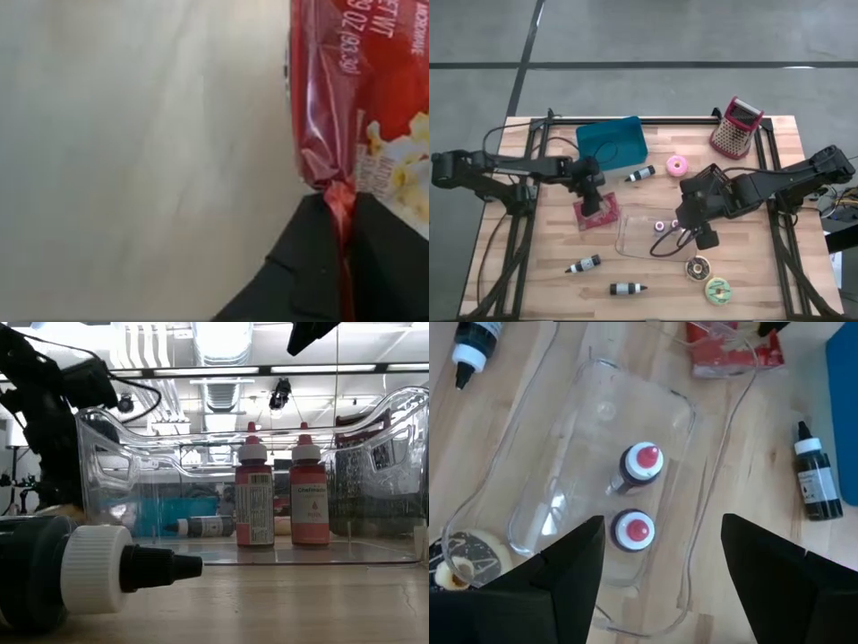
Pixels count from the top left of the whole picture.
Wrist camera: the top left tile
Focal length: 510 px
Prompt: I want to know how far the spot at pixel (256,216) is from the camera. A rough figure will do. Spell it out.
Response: fifteen centimetres

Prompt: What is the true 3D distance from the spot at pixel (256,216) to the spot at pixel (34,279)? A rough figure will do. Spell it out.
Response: six centimetres

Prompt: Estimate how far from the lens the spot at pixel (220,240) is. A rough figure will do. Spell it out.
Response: fourteen centimetres

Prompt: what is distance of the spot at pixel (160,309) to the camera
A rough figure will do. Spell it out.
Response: fourteen centimetres

